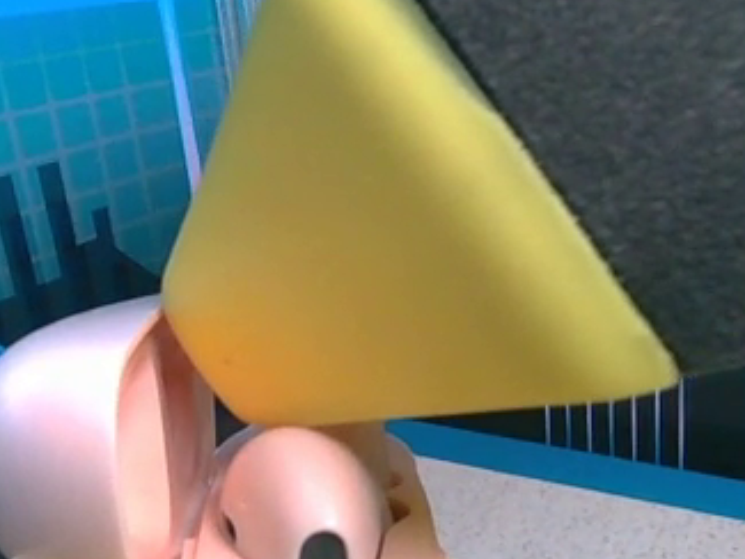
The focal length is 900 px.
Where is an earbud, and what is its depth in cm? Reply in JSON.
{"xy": [306, 512], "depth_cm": 6.0}
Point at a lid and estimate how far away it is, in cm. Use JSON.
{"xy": [90, 420], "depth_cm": 6.0}
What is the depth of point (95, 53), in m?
0.690
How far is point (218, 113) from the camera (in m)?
0.802
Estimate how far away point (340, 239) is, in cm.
5.8
